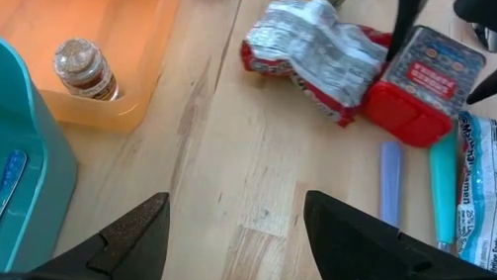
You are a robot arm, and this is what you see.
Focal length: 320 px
[INFO] Euclidean distance to the crumpled packet seen at (x=314, y=51) from fingertips (centimeters): 20.8
[INFO] distance from camera to the small jar seen at (x=82, y=66) (centimeters): 24.5
[INFO] lateral and vertical TCP move to the small jar seen at (x=82, y=66) (centimeters; positive means right and down): -10.7, -3.0
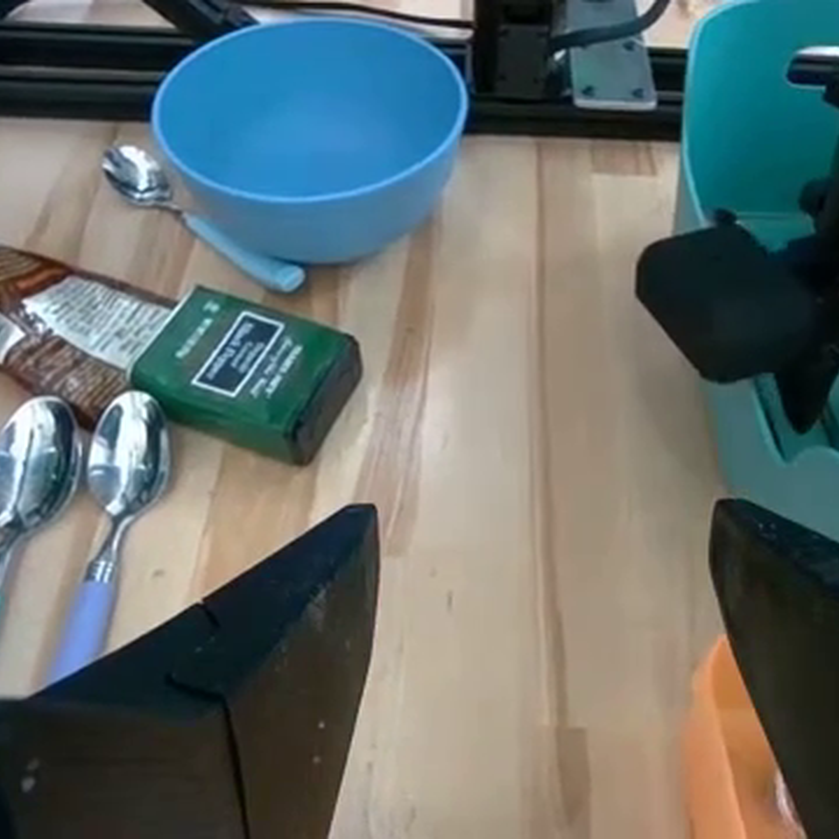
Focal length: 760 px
[INFO] Euclidean distance to the dark green box seen at (x=245, y=369) from fingertips (centimeters): 24.7
[INFO] distance from camera to the blue bowl seen at (x=313, y=129) (centimeters): 42.3
[INFO] lateral and vertical TCP move to the blue bowl seen at (x=313, y=129) (centimeters; positive means right and down): -11.0, -5.6
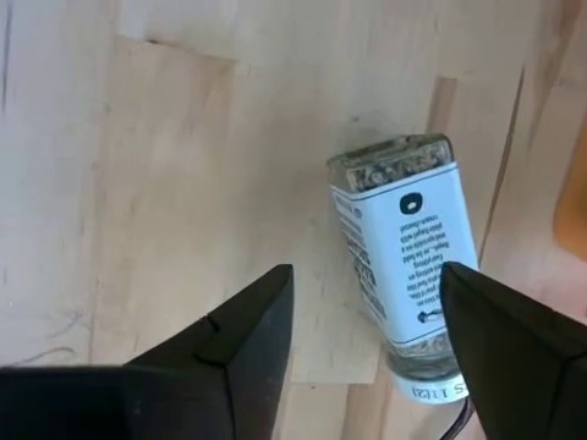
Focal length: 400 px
[INFO] Euclidean distance to the jar seen at (x=404, y=275) from fingertips (centimeters): 4.3
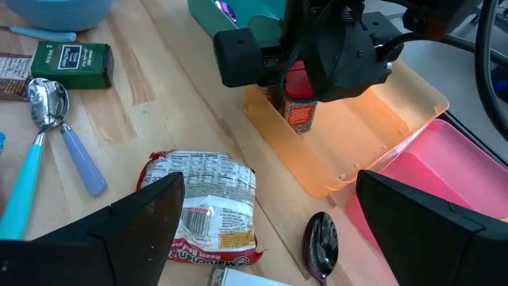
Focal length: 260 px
[INFO] Euclidean distance to the crinkled red-and-white snack packet seen at (x=202, y=208) from fingertips (centimeters): 15.2
